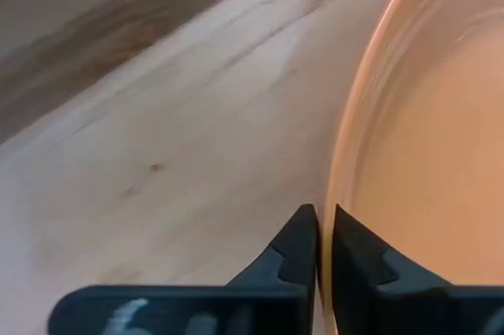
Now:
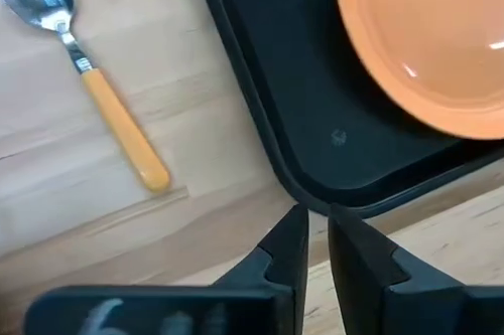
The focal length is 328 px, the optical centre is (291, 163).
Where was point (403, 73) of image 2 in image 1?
out of view
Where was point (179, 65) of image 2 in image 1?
out of view
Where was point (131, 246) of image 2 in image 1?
out of view
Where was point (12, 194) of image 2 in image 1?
out of view
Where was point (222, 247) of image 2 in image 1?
out of view
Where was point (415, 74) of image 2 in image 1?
out of view
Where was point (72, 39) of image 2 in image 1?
out of view
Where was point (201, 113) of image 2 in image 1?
out of view
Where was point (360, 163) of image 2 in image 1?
out of view
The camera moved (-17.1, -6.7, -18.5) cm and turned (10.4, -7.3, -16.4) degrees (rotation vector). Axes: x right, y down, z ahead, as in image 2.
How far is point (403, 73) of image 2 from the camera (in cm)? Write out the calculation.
In image 1: out of view, so can't triangulate
Estimated depth ≈ 26.9 cm
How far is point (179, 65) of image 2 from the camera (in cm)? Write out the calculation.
In image 1: out of view, so can't triangulate
Estimated depth ≈ 24.6 cm
